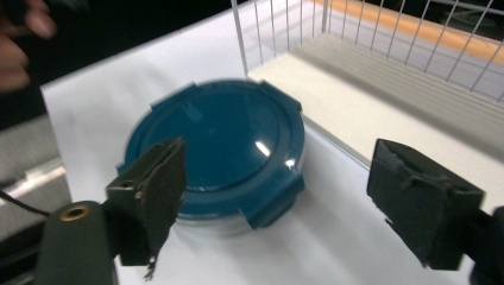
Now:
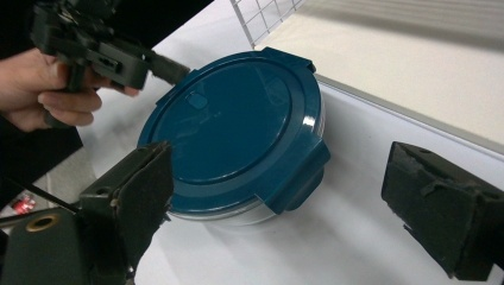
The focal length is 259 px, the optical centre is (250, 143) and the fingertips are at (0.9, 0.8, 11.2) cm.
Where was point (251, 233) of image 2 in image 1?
[218, 243]
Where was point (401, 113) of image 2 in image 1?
[362, 162]
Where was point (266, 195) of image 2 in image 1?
[247, 211]
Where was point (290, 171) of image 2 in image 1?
[272, 195]
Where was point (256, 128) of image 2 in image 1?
[247, 152]
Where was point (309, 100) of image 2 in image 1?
[294, 137]
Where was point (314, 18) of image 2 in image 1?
[303, 62]
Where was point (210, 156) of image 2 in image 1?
[202, 167]
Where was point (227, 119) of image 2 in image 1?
[222, 137]
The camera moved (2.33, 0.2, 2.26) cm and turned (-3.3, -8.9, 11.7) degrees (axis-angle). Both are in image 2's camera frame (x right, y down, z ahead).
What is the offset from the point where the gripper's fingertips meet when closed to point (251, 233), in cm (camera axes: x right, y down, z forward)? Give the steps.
Match in image 1: (218, 243)
Lens distortion: small
With the camera's turn undone = (218, 243) rotated by (3.3, 8.9, -11.7) degrees = (277, 226)
Shift in x = 277 − 251 = 26 px
Pixels from centre = 277 − 250 = 27 px
Depth = (focal length × move right − pixels from centre × move ahead) / shift = (259 × 2.33 − 27 × 2.26) / 26 = (603.47 − 61.02) / 26 = 542.45 / 26 = 20.9 cm
Right of the camera = (x − centre x) × depth / focal length = (251 − 250) × 20.9 / 259 = 0.1 cm
Down from the camera = (y − centre y) × depth / focal length = (233 − 143) × 20.9 / 259 = 7.3 cm
From the fingertips = (right, down, depth) − fingertips = (0.1, 7.3, 20.9) − (0.9, 0.8, 11.2) = (-0.8, 6.5, 9.7) cm
Would the fingertips close on that exact spot? no
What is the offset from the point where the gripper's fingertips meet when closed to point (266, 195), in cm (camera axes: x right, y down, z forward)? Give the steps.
Match in image 1: (247, 211)
Lens distortion: small
With the camera's turn undone = (247, 211) rotated by (3.3, 8.9, -11.7) degrees = (299, 191)
Shift in x = 299 − 266 = 33 px
Pixels from centre = 299 − 250 = 49 px
Depth = (focal length × move right − pixels from centre × move ahead) / shift = (259 × 2.33 − 49 × 2.26) / 33 = (603.47 − 110.74) / 33 = 492.73 / 33 = 14.9 cm
Right of the camera = (x − centre x) × depth / focal length = (266 − 250) × 14.9 / 259 = 0.9 cm
Down from the camera = (y − centre y) × depth / focal length = (195 − 143) × 14.9 / 259 = 3.0 cm
From the fingertips = (right, down, depth) − fingertips = (0.9, 3.0, 14.9) − (0.9, 0.8, 11.2) = (0.0, 2.2, 3.7) cm
Would the fingertips close on that exact spot? no
